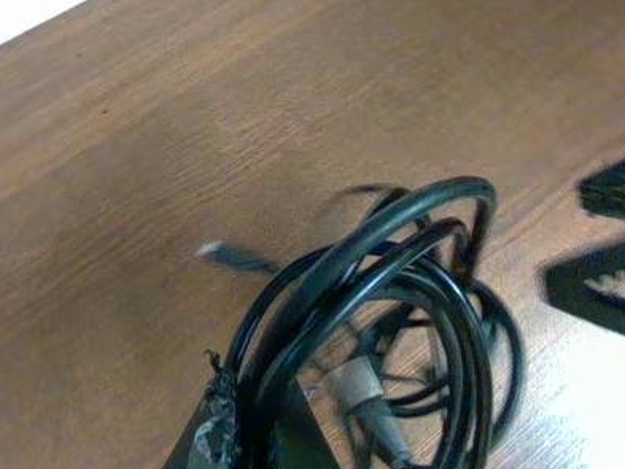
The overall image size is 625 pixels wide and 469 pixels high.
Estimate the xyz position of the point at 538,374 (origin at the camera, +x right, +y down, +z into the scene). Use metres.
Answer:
(0.159, 0.099, 0.383)

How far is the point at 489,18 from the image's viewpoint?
505 mm

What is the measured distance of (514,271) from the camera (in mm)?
411

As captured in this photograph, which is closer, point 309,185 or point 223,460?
point 223,460

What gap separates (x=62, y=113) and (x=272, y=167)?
0.189 m

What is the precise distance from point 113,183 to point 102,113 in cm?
7.0

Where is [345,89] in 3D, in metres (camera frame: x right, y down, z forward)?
(0.029, -0.128, 0.459)

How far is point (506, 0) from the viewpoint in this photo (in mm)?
516

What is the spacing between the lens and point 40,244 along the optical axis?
0.381 metres

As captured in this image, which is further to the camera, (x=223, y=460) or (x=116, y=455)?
(x=116, y=455)

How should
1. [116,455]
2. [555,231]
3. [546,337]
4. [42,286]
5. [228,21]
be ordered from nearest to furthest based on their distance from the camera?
[116,455]
[42,286]
[546,337]
[555,231]
[228,21]

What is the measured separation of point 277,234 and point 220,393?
12.70 inches

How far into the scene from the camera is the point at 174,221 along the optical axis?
0.398m

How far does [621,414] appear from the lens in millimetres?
379

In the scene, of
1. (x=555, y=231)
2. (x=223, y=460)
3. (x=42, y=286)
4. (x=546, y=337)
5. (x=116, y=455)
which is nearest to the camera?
(x=223, y=460)

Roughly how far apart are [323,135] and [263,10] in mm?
150

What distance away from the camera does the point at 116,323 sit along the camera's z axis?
1.200 ft

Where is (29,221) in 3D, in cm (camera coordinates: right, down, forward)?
(-22.3, -1.0, 38.7)

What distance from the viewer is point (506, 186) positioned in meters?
0.437

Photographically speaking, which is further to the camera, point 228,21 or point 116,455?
point 228,21

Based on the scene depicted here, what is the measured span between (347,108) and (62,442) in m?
0.338

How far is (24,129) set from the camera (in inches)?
16.35

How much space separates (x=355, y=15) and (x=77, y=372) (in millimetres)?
396
